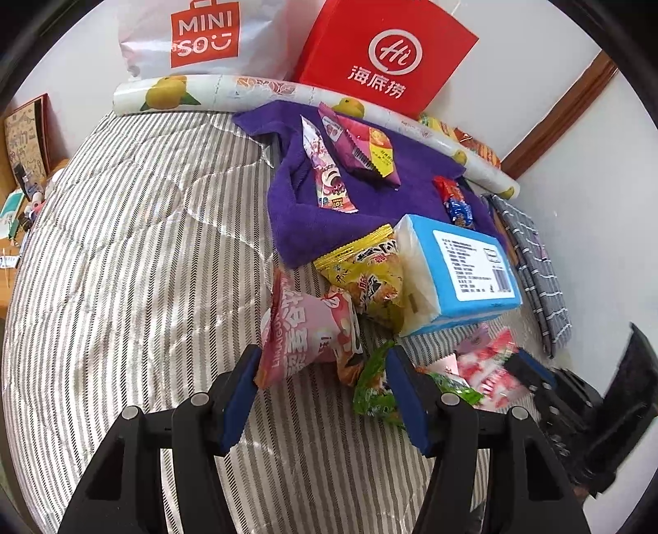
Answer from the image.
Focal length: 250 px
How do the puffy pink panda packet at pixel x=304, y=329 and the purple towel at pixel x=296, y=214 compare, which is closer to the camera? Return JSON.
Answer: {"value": "puffy pink panda packet"}
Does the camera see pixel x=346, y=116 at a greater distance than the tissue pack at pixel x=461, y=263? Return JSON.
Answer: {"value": true}
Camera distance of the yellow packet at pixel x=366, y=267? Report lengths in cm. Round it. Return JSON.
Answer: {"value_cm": 18}
